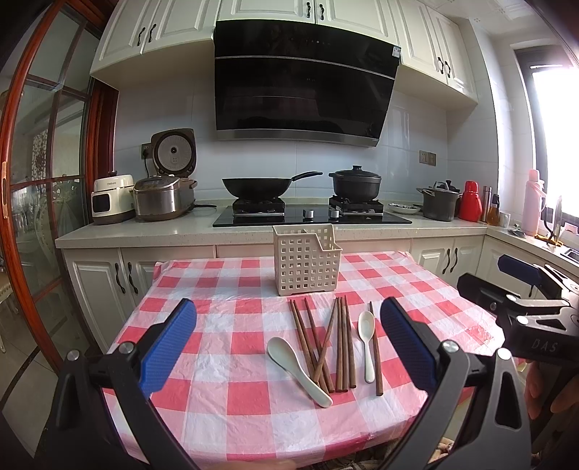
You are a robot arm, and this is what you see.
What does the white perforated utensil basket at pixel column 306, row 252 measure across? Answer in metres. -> 0.149 m, roughly.
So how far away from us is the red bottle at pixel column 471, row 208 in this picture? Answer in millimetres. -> The red bottle at pixel column 471, row 208 sits about 979 mm away.
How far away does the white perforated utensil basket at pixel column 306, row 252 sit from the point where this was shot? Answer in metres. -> I'd estimate 0.481 m.
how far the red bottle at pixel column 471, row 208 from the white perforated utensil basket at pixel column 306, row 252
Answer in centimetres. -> About 116.4 cm apart.
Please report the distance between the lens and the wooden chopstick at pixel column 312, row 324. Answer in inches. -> 15.7 in, roughly.
